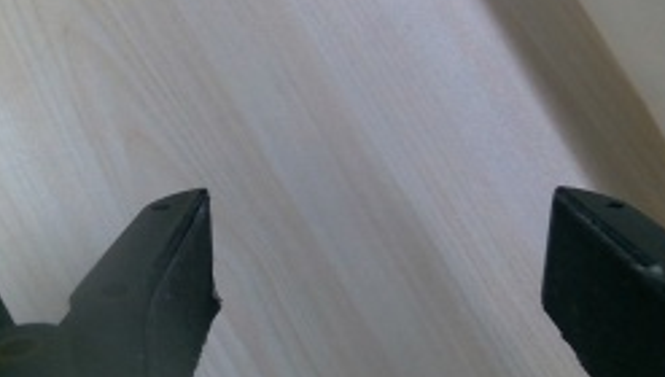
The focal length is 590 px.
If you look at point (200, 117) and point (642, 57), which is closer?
point (642, 57)

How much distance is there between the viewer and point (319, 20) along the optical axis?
19.3 cm

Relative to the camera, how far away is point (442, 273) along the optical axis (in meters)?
0.189

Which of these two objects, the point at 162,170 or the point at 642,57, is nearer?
the point at 642,57

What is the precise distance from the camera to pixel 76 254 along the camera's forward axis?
20.4cm

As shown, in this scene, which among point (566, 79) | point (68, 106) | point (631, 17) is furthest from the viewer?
point (68, 106)

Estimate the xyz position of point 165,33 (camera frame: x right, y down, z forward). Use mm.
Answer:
(-57, -53, 200)

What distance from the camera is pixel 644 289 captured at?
7.3 centimetres

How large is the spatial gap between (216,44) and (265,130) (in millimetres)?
34

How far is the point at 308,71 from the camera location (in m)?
0.194

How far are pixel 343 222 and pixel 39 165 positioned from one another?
0.361 feet

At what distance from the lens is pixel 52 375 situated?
0.199 ft

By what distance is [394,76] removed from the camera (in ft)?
0.624

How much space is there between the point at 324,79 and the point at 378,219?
4.9 cm

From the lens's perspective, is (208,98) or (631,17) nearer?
(631,17)

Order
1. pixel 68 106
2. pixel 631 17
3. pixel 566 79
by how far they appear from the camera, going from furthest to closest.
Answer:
pixel 68 106 > pixel 566 79 > pixel 631 17

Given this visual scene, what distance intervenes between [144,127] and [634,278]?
0.166 metres

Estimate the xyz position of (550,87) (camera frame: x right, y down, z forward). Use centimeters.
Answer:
(6.9, -3.2, 18.5)

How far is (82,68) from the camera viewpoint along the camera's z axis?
0.204 metres

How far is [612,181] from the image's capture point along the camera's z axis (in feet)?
0.599

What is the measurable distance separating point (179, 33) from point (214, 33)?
12 millimetres

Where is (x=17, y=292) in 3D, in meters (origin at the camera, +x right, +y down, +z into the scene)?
(-0.112, 0.037, 0.207)

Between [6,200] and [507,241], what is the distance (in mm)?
174
